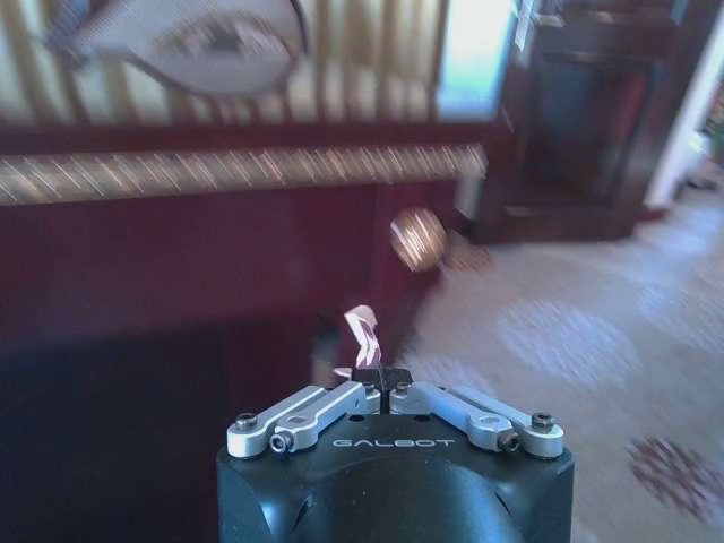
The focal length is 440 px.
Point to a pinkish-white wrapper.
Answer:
(362, 326)

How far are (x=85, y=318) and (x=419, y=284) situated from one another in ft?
0.828

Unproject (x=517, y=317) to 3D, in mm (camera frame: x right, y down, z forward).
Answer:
(561, 151, 1544)

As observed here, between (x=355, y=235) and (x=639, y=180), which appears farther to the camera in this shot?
(x=639, y=180)

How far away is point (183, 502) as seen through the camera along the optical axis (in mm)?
813

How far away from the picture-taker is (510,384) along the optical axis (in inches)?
49.20

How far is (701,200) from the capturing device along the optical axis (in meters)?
2.797

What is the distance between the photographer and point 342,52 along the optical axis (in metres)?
2.319

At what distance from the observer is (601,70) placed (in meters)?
1.734

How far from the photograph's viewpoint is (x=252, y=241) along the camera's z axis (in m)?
0.306

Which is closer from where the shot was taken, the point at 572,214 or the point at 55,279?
the point at 55,279

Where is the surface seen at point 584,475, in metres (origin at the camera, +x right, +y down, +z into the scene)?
(0.518, 0.460, 0.998)

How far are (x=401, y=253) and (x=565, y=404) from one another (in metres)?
1.054

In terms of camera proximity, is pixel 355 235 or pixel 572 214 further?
pixel 572 214

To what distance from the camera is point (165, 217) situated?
10.84 inches

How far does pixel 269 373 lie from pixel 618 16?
5.942 ft

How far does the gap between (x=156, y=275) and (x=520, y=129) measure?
5.931ft

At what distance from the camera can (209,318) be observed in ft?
1.106
